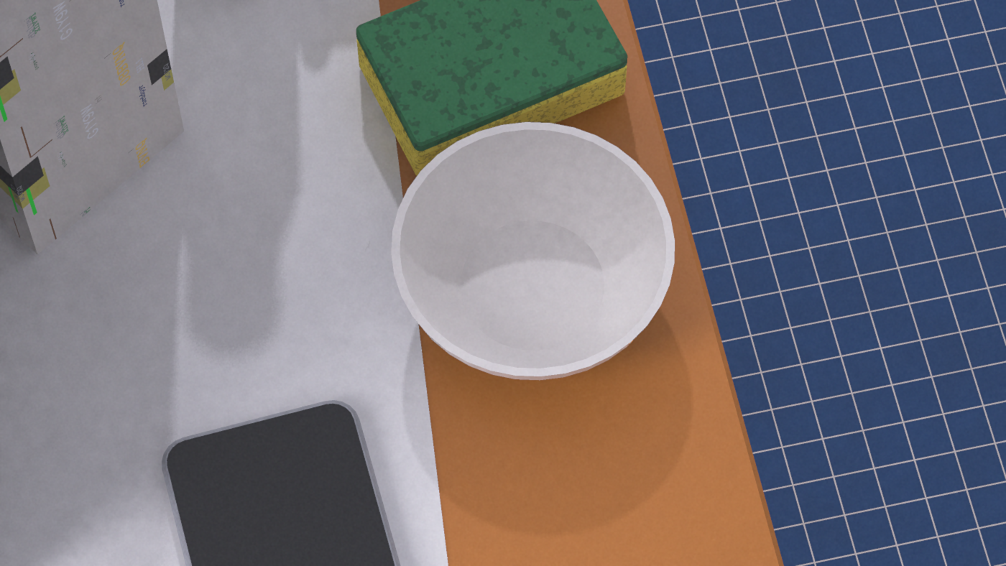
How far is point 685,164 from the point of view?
1.935 metres

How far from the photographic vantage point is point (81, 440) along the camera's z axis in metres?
1.042

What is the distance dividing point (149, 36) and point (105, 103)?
2.9cm

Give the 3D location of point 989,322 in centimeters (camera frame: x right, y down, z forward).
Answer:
(30.9, 2.5, 188.6)

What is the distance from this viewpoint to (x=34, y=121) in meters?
1.003

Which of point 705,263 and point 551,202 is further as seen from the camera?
point 705,263

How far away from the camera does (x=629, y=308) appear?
1.049 m

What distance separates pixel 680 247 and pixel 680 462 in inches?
3.31

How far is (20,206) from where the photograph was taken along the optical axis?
1040 millimetres

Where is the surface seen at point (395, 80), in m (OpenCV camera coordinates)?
(-0.039, -0.073, 1.073)

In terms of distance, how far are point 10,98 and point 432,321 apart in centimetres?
16.8

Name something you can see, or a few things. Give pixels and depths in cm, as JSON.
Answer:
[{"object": "bowl", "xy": [532, 250], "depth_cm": 107.0}]

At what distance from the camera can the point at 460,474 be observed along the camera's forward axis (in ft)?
3.402

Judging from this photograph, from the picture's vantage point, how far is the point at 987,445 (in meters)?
1.849

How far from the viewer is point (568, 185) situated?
1.070 m

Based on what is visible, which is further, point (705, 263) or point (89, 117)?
point (705, 263)

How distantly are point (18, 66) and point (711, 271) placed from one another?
0.979 metres
